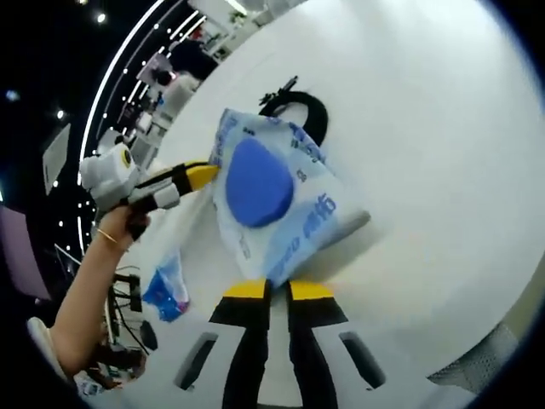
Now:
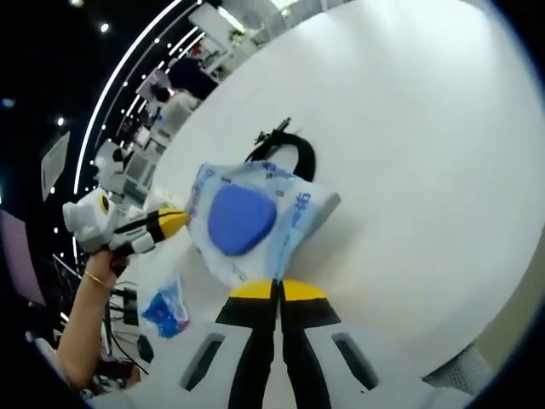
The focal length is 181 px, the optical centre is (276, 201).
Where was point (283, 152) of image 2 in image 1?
[292, 111]
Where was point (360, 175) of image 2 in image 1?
[380, 127]
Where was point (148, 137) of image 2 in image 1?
[150, 121]
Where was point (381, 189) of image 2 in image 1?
[404, 142]
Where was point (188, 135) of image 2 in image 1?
[191, 111]
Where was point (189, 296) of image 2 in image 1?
[189, 273]
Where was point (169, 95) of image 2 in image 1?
[171, 79]
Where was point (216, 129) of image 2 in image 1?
[219, 100]
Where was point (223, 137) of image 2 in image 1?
[227, 107]
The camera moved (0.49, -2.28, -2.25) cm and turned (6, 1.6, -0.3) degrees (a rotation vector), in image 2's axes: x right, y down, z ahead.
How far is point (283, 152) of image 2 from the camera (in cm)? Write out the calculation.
Match in image 1: (292, 111)
Lens distortion: too large to triangulate
Depth by eye ≈ 23.3 cm
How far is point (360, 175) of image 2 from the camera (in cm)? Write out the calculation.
Match in image 1: (380, 127)
Lens distortion: too large to triangulate
Depth by eye ≈ 15.4 cm
